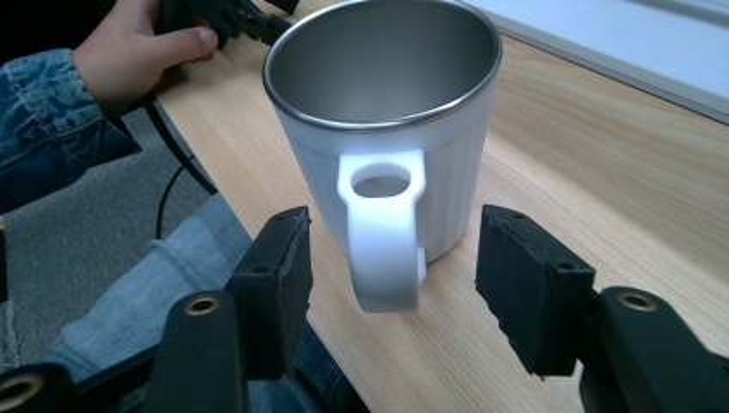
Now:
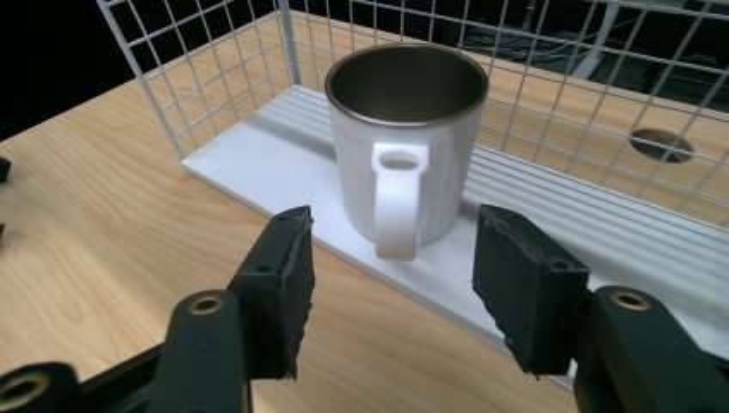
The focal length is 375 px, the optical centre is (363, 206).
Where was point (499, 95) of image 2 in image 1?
out of view
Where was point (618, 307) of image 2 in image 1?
on the gripper
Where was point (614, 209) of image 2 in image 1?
out of view
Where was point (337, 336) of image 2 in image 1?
[671, 161]
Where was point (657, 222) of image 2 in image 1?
out of view
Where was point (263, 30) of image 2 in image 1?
out of view
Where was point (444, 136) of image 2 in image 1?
moved
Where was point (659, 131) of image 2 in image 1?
out of view
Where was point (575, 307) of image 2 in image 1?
on the gripper
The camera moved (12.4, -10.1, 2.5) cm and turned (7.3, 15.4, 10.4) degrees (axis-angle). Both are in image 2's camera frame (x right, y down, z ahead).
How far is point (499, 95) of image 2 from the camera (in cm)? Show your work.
Same point in image 1: out of view, so can't triangulate
Estimated depth ≈ 39.5 cm
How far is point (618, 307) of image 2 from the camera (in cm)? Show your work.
Same point in image 1: it moves with the camera, so can't triangulate
Estimated depth ≈ 6.4 cm
